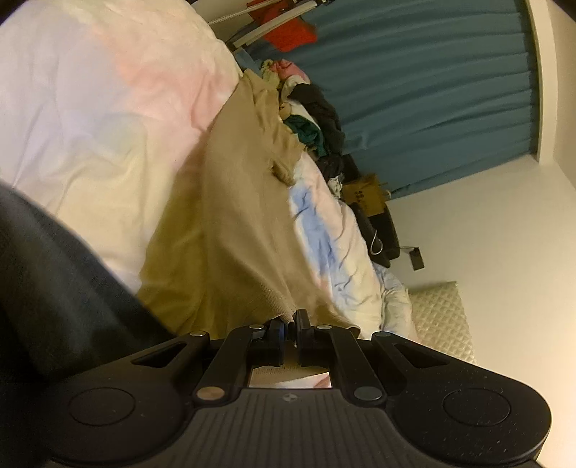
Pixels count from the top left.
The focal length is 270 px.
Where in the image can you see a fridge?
fridge not found
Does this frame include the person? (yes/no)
no
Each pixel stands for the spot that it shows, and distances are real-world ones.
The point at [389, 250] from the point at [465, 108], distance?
4 feet
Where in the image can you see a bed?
[90, 108]
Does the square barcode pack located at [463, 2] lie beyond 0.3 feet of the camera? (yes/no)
not in this picture
